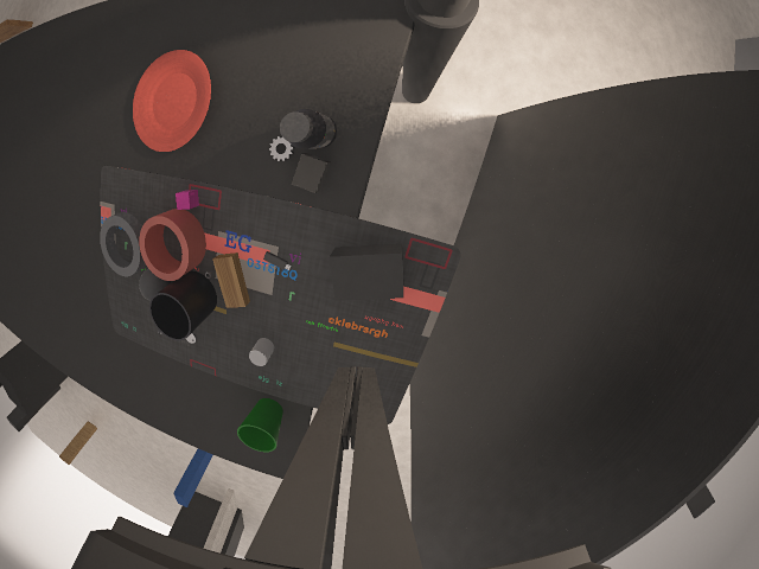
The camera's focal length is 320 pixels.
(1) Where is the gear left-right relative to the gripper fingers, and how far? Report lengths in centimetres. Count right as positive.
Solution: -12.8
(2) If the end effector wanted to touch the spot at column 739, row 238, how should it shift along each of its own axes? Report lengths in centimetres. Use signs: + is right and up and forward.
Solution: [29.6, 5.4, 5.4]
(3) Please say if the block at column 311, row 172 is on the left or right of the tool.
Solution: left
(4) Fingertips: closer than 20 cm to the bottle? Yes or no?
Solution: No
